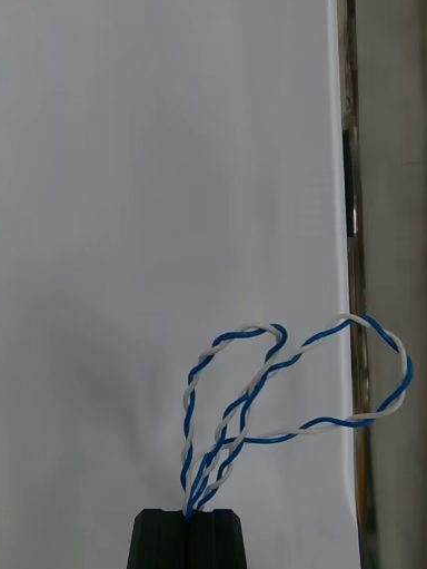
From the camera's point of view, is pixel 164,494 or pixel 9,68 farther away? Use a full sentence.
=> In this photo, of pixel 9,68 and pixel 164,494, the more distant one is pixel 164,494.
What's the 3D distance pixel 311,172 to pixel 369,559 (centimeters)? Use a full sentence.
=> The Euclidean distance from pixel 311,172 to pixel 369,559 measures 13 cm.
What's the distance to pixel 359,234 from the camera position (centimeters)? Use a full sentence.
=> The camera's distance to pixel 359,234 comes out to 13 cm.
Estimate the distance from the camera to pixel 404,553. I need it in centimeters. Use a full sentence.
=> The distance between the lens and pixel 404,553 is 13 cm.
In this photo, does pixel 369,559 lie less than 32 cm from the point the shot was taken from?
=> yes
Find the distance between pixel 311,172 and the camera. I need it in centimeters. Use a full sentence.
=> The camera is separated from pixel 311,172 by 12 cm.
